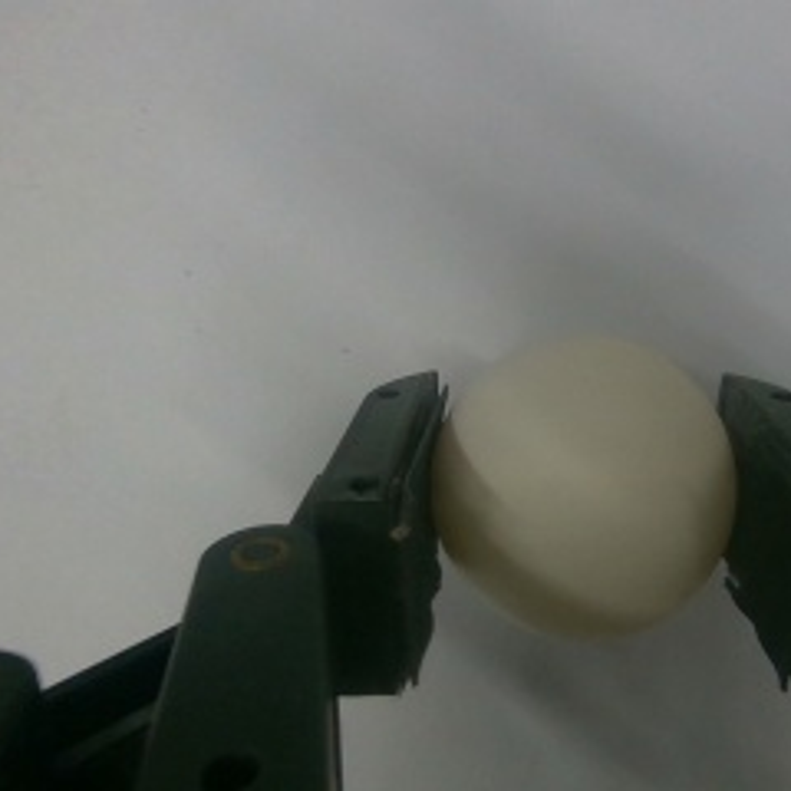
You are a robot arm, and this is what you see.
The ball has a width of 1.4 inches.
